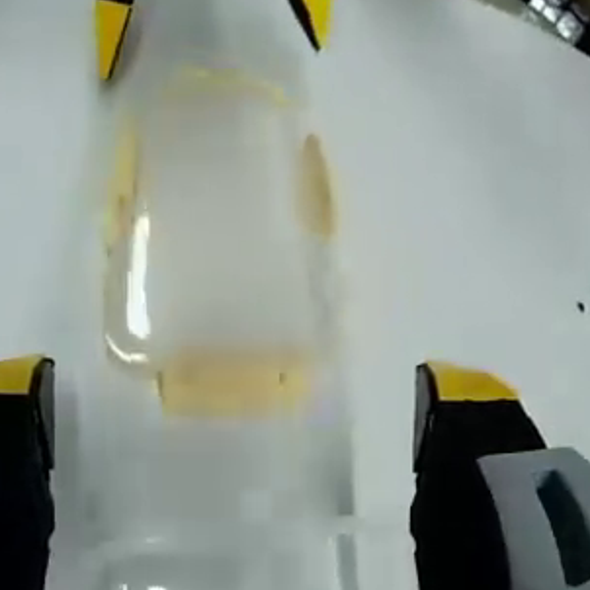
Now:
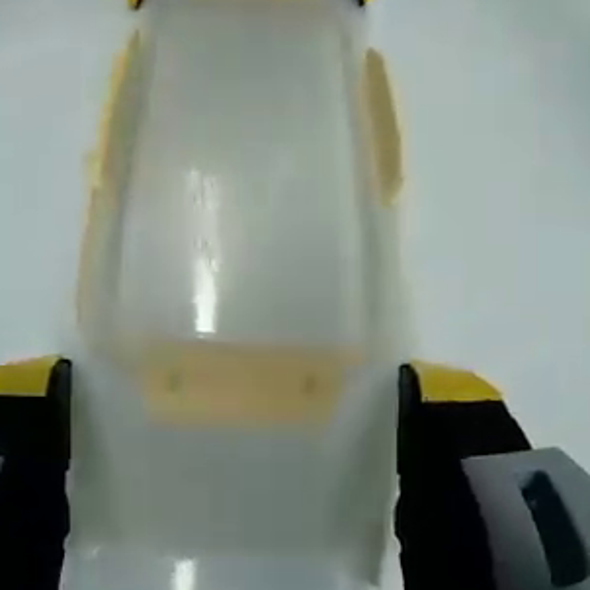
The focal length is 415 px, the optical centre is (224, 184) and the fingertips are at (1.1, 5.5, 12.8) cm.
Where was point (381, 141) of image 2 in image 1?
[320, 202]
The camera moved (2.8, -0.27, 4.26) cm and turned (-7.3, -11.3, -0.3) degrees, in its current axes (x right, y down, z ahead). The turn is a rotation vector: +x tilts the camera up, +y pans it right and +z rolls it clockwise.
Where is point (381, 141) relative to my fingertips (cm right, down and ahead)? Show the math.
In image 1: (320, 202)
Lens distortion: too large to triangulate
Estimated depth ~ 16.6 cm
Right of the camera ~ 6.6 cm
Down from the camera ~ -1.8 cm
From the fingertips = (right, down, depth) - fingertips = (6.6, -1.8, 16.6) - (1.1, 5.5, 12.8) = (5.5, -7.3, 3.8) cm
Between the fingers? no
